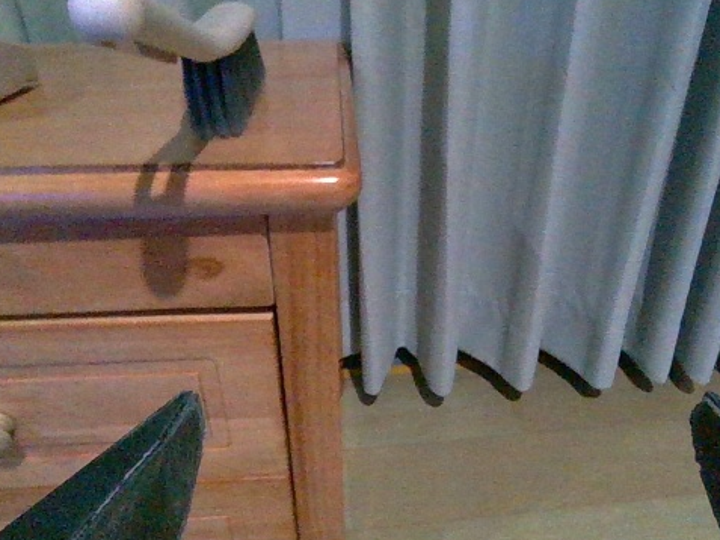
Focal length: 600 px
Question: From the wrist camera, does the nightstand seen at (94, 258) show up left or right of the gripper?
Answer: left

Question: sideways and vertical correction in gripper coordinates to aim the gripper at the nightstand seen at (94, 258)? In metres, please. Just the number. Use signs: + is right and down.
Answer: -0.186, 0.097

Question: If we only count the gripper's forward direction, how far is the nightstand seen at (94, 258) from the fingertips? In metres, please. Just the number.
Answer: 0.237

